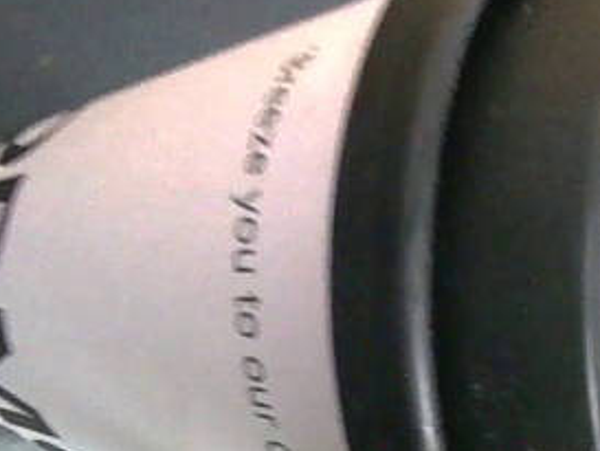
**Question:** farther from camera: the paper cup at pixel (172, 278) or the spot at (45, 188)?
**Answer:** The spot at (45, 188)

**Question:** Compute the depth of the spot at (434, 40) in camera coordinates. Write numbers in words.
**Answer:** Eight centimetres

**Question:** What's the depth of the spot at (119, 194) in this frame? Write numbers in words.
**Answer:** Eleven centimetres

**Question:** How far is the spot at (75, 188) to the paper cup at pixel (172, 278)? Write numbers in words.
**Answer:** Three centimetres

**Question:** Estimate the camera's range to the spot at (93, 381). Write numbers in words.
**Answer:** Twelve centimetres

